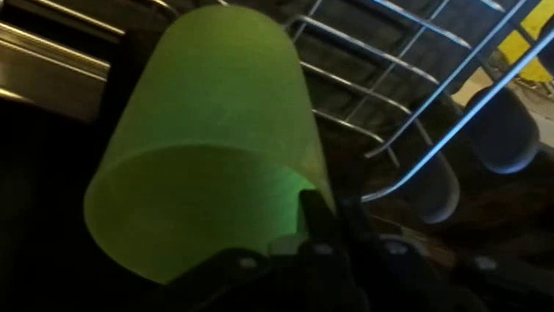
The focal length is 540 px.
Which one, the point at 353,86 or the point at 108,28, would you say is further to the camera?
the point at 353,86

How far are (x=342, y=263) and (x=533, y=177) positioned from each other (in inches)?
19.56

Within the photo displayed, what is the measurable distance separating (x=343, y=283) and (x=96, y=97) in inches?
9.61

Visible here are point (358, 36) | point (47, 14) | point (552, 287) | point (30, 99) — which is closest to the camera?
point (552, 287)

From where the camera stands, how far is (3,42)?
30.0 centimetres

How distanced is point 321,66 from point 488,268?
0.277 metres

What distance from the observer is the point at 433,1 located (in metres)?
0.352

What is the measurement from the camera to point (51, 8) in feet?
1.060

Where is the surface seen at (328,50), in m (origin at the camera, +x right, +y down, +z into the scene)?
(0.034, -0.072, 0.376)

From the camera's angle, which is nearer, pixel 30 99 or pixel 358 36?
pixel 30 99

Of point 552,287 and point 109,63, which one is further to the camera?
point 109,63

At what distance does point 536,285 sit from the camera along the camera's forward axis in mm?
116

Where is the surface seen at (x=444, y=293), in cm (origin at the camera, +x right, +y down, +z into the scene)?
(3.1, 2.6, 10.4)

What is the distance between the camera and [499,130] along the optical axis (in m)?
0.335

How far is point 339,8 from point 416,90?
3.28 inches

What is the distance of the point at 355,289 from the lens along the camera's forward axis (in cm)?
10.5

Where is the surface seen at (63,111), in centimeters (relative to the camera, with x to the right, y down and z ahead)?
(-11.9, -2.5, 29.1)

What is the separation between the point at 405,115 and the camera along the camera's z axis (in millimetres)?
402

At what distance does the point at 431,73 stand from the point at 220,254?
29.9 cm

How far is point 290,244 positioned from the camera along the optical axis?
0.141m

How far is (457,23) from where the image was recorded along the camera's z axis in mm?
360

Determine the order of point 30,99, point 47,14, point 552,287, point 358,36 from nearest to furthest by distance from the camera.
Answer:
point 552,287 → point 30,99 → point 47,14 → point 358,36

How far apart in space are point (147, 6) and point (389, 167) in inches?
7.82
